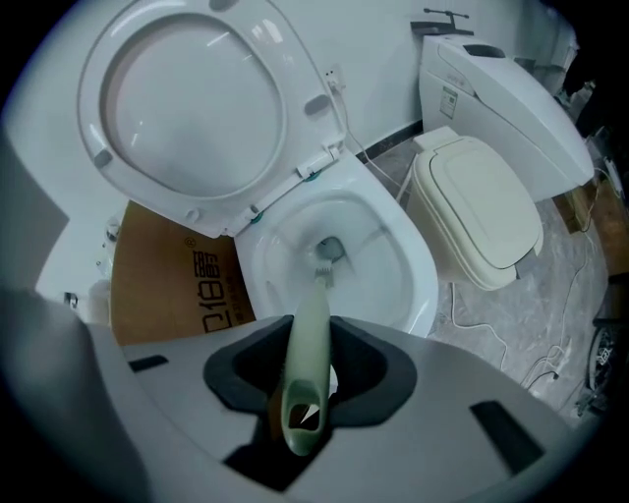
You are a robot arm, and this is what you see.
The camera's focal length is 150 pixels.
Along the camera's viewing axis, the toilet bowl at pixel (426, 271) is 0.190 metres out.
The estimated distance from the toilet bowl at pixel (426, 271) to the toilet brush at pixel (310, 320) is 0.193 metres.
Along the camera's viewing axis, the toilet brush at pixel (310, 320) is 0.099 metres out.
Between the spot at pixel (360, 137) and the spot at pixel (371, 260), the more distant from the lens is the spot at pixel (360, 137).
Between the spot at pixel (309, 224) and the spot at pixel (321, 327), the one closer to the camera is the spot at pixel (321, 327).
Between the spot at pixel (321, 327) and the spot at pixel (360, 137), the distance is 0.704 metres.
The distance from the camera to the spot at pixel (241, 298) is 0.396 metres.
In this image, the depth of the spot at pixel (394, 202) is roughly 0.230 metres.
